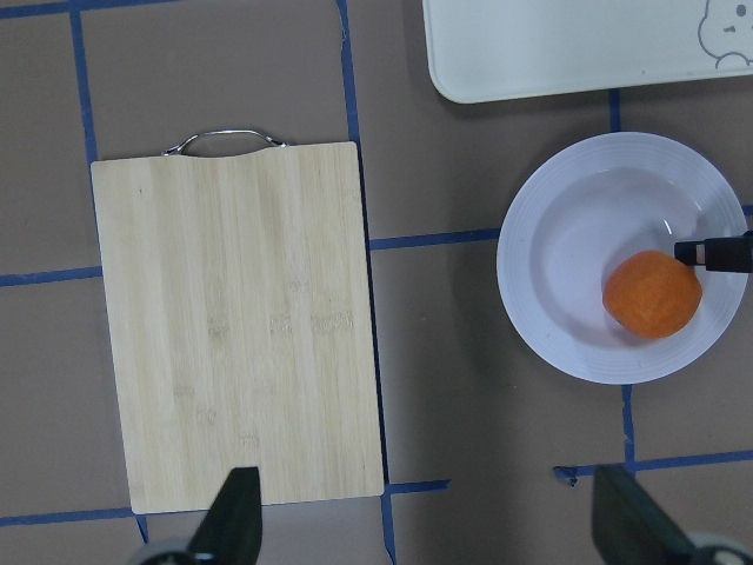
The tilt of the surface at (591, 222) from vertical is 77 deg.
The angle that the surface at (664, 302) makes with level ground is 7 deg.
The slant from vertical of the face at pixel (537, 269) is 58 deg.
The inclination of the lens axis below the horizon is 85 deg.
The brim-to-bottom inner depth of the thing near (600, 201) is 28 mm.
